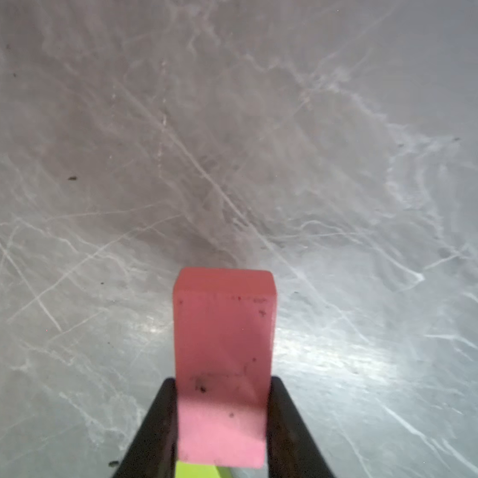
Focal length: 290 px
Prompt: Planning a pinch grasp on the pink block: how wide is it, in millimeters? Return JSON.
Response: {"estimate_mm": 28}

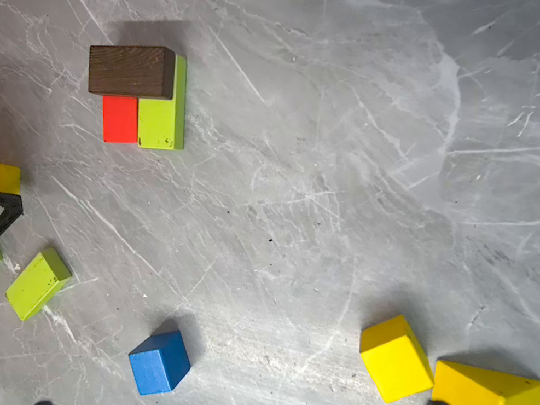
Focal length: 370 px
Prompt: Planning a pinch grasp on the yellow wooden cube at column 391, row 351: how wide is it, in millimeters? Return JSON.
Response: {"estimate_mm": 32}

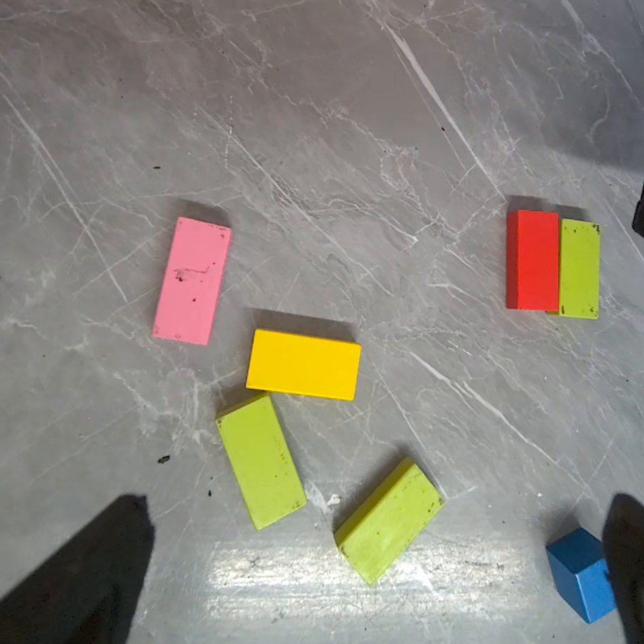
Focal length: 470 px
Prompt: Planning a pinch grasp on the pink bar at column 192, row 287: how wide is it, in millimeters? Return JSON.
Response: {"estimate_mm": 28}

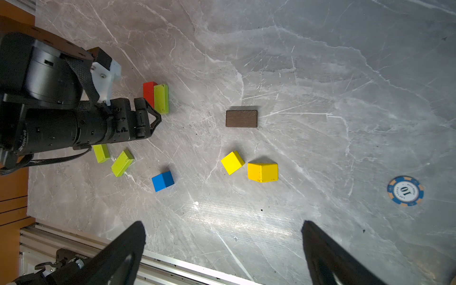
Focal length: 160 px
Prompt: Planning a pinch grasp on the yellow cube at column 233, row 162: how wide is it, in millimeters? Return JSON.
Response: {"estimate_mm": 34}

